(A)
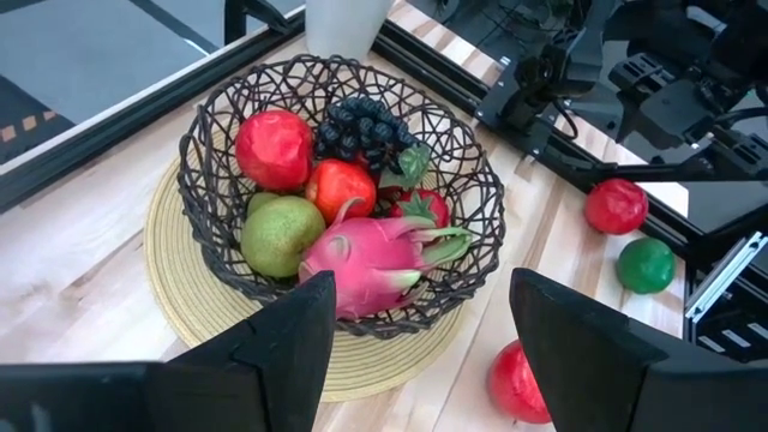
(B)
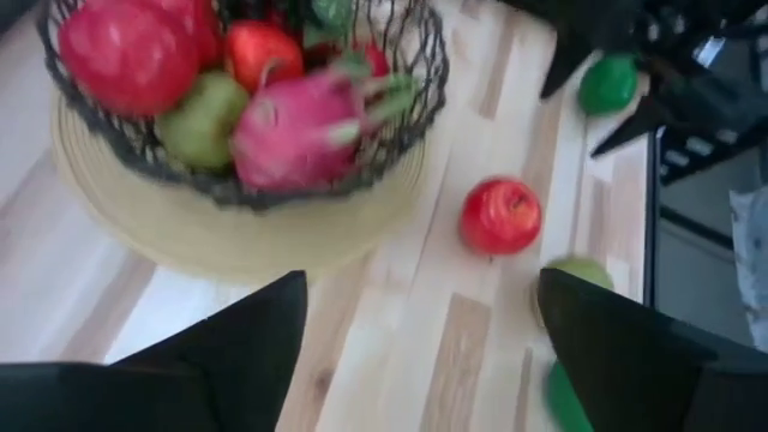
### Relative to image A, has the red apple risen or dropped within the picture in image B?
dropped

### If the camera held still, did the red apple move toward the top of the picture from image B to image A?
yes

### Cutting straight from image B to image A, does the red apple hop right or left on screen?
left

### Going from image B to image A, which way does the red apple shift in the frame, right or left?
left

